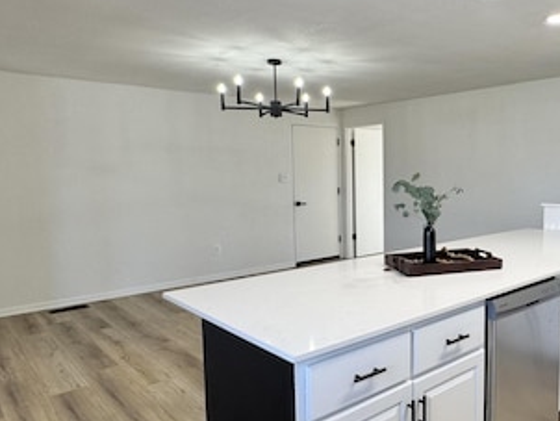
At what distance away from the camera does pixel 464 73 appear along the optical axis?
165 inches

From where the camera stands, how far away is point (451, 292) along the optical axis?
1.85 m

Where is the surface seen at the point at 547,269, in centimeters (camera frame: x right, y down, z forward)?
(130, 29, 212)

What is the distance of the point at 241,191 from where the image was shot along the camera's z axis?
6.24 metres

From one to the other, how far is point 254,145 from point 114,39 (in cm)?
283

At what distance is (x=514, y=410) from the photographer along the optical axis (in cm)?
196

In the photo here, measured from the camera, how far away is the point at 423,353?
1.65 metres

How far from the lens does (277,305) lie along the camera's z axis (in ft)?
6.04

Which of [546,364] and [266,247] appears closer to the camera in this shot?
[546,364]

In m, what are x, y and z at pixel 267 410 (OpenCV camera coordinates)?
(-0.02, 0.62, 1.54)

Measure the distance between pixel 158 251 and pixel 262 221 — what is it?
1.28 metres

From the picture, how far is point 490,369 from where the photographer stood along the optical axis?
1863 mm

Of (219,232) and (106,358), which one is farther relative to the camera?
(219,232)

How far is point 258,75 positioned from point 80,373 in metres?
2.77

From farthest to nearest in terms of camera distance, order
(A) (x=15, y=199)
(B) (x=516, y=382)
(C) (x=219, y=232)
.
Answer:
(C) (x=219, y=232), (A) (x=15, y=199), (B) (x=516, y=382)

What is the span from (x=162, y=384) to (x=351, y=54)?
2623 mm

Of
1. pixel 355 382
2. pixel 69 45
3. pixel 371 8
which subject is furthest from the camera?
pixel 69 45

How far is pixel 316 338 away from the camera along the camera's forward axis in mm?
1451

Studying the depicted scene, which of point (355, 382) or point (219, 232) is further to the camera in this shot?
point (219, 232)

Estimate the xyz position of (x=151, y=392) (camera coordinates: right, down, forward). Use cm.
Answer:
(-73, 111, 322)

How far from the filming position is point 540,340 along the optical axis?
203 cm

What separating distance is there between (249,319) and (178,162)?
14.3 feet

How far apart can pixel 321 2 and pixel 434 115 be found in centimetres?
336
